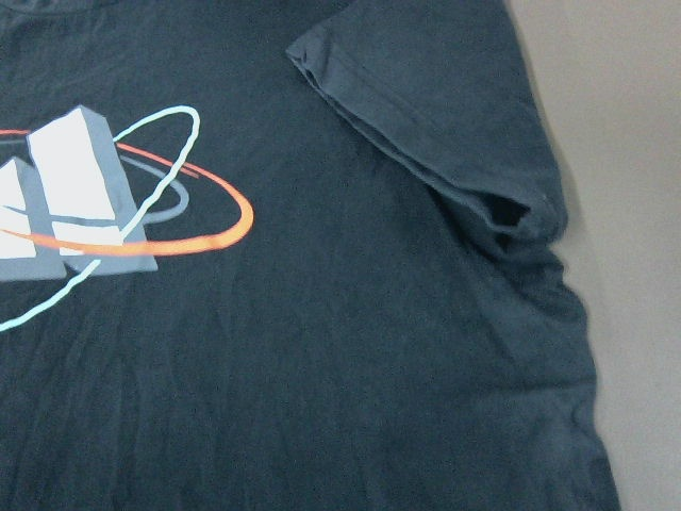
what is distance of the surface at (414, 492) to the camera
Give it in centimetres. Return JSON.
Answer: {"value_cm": 20.0}
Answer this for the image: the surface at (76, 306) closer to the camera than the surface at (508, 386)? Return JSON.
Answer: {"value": false}
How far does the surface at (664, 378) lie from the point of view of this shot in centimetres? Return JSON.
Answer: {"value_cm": 20.9}
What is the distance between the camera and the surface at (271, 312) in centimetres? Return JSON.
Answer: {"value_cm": 22.9}
